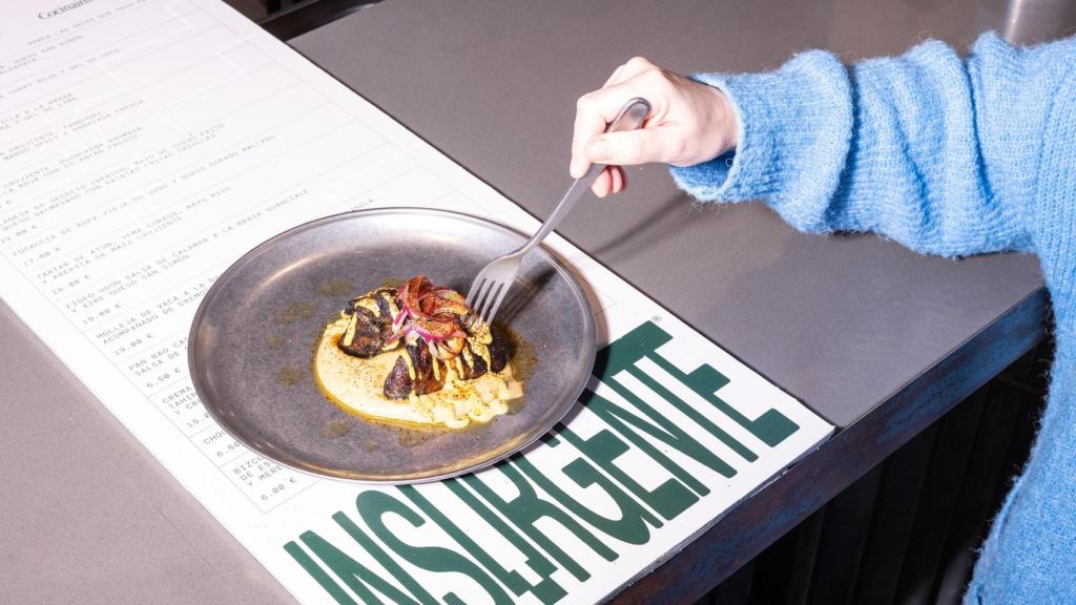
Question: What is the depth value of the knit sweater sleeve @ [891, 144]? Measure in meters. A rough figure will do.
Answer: Maybe 1.11 m.

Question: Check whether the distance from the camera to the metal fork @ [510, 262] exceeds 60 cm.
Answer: Yes.

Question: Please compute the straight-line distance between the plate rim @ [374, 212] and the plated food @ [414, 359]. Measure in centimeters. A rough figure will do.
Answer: Roughly 14 cm.

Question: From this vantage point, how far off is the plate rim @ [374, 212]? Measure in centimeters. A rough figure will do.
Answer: I'd estimate 115 cm.

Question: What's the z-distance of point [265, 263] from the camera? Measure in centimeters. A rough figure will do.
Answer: 112 cm, roughly.

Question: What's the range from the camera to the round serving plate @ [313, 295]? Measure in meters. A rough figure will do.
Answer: Around 1.12 m.

